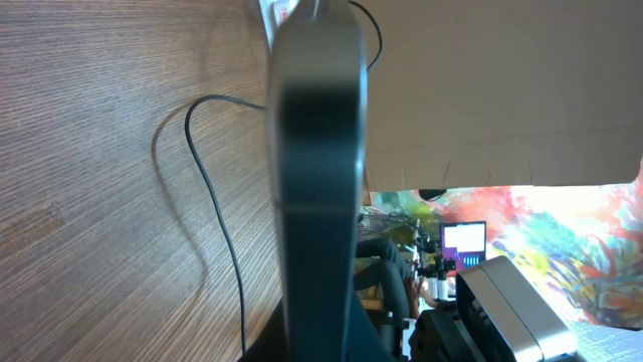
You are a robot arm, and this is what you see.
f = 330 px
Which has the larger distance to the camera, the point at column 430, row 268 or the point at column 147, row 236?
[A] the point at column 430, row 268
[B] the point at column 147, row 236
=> A
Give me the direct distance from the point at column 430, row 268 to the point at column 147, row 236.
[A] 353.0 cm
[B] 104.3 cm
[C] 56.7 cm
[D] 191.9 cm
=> D
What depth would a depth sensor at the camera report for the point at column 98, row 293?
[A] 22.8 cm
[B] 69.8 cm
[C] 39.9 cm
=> A
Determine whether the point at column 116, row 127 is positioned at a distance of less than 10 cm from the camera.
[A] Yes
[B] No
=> B
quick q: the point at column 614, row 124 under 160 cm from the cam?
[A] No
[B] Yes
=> B
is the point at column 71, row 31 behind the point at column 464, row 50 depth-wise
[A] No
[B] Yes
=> A
